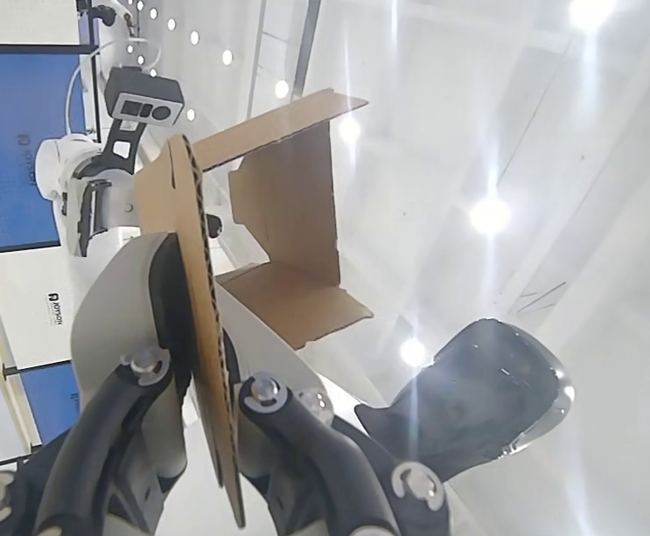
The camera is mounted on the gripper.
(1) Depth to the surface at (622, 367), please.
(a) 1.0 meters
(b) 3.7 meters
(c) 1.9 meters
Solution: b
(2) Depth to the surface at (8, 288), please.
(a) 1.6 meters
(b) 0.9 meters
(c) 0.5 meters
(d) 3.0 meters
Solution: d
(3) Depth to the surface at (28, 380), please.
(a) 1.4 meters
(b) 1.0 meters
(c) 3.3 meters
(d) 2.2 meters
Solution: c
(4) Depth to the surface at (52, 372), please.
(a) 3.3 meters
(b) 6.3 meters
Solution: a
(5) Depth to the surface at (551, 488), please.
(a) 4.2 meters
(b) 2.3 meters
(c) 14.6 meters
(d) 7.8 meters
Solution: a
(6) Depth to the surface at (635, 33), please.
(a) 0.8 meters
(b) 3.3 meters
(c) 0.4 meters
(d) 1.7 meters
Solution: b
